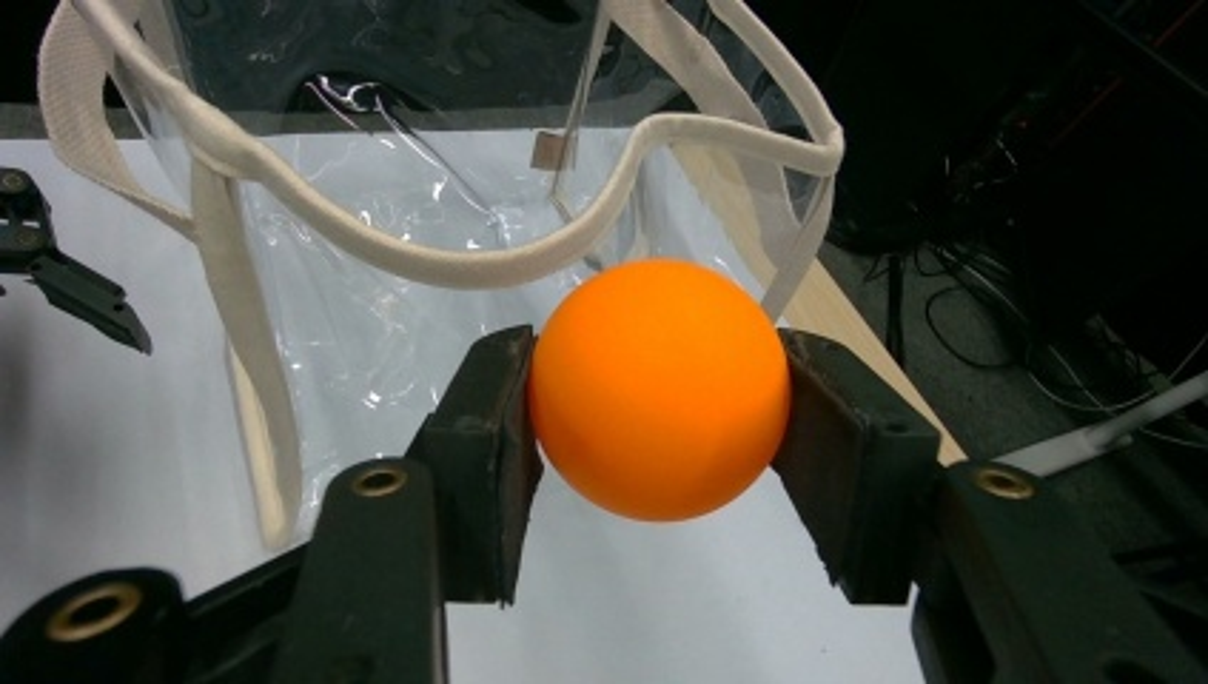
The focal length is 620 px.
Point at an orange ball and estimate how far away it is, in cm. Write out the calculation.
Location: (659, 363)
Edge pixels: (568, 297), (751, 481)
Span in pixels = √((751 - 568)² + (481 - 297)²) = 260 px
Physical span ≈ 3.8 cm
Distance = focal length × physical span / span in pixels = 620 × 3.8 / 260 = 9.1 cm
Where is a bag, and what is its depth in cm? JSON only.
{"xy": [428, 155], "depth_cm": 41.1}
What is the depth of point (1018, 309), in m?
1.607
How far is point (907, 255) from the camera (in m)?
1.641
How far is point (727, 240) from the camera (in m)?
0.489
